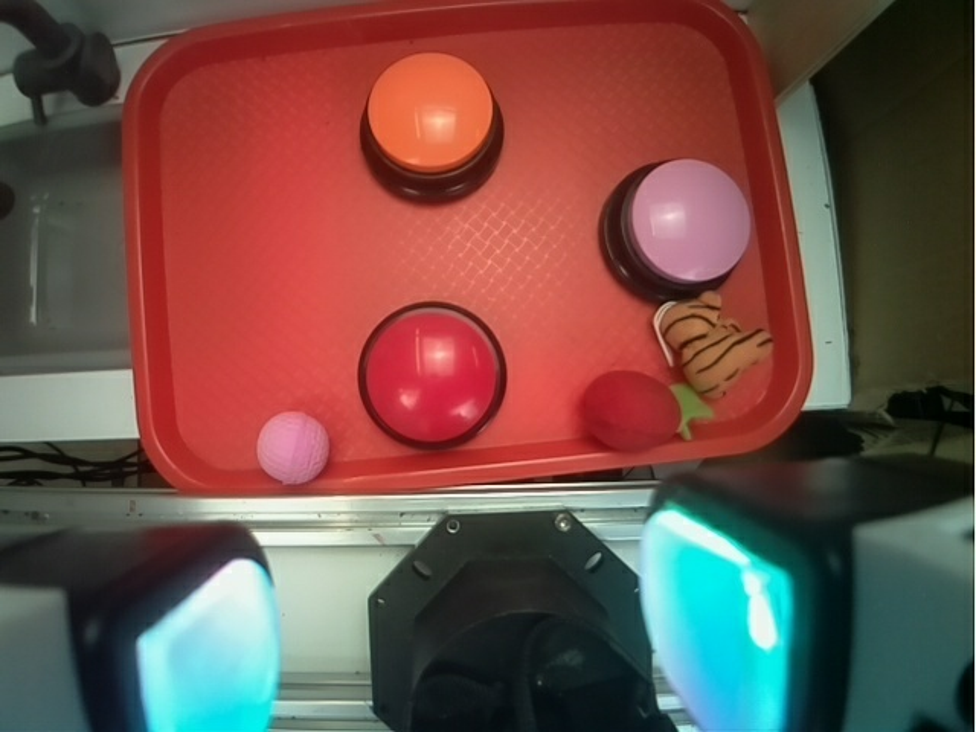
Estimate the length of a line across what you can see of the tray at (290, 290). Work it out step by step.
True span ≈ 41.2 cm
Opposite edges: (130, 272), (791, 210)
Span in pixels = √((791 − 130)² + (272 − 210)²) = 664 px
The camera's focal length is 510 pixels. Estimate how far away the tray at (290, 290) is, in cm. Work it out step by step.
Distance from the camera = focal length × true span ÷ span in pixels = 510 × 41.2 ÷ 664 = 31.6 cm
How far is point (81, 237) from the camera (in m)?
0.31
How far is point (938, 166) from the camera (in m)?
0.25
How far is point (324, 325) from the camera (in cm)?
31.2
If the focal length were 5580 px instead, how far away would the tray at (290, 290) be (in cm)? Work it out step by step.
Distance from the camera = focal length × true span ÷ span in pixels = 5580 × 41.2 ÷ 664 = 346.2 cm
